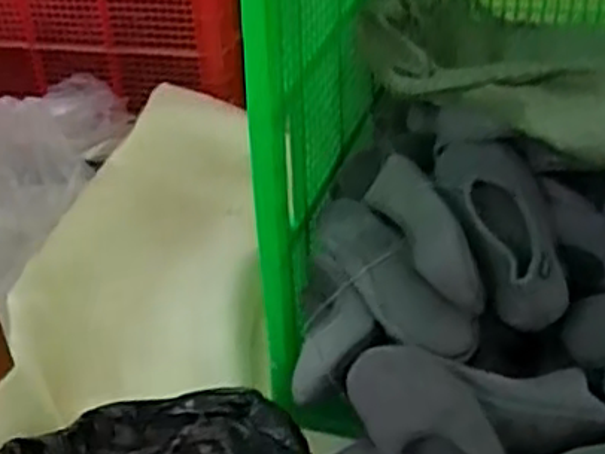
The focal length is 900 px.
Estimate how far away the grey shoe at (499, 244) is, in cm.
90.9
